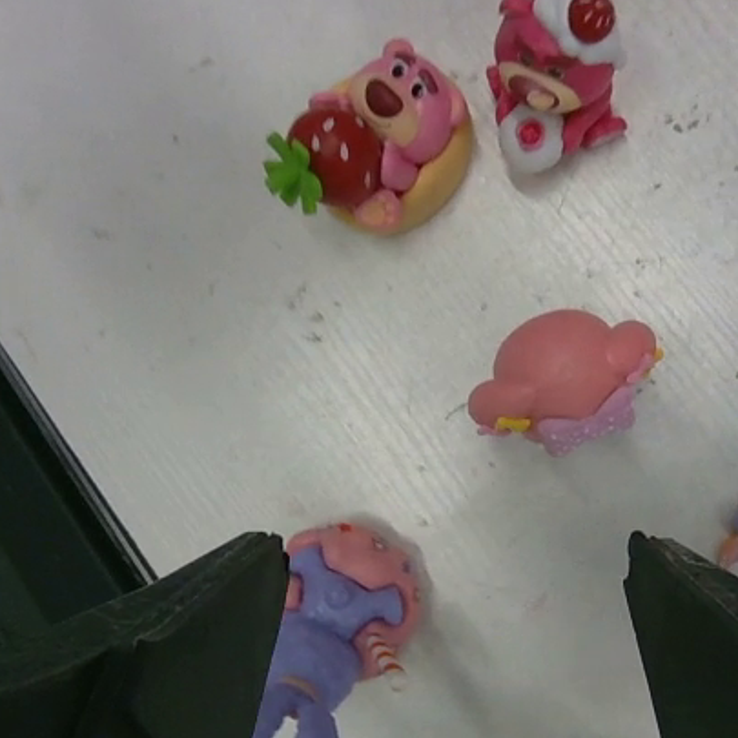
**Is the small toy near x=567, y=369 more than 1 inch wide from edge to edge?**
yes

**Would the pink figurine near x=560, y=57 need to be nudged right or left to be horizontally centred in the image?**
left

**In the photo, compared with the small toy, is the pink figurine down or up?**
up

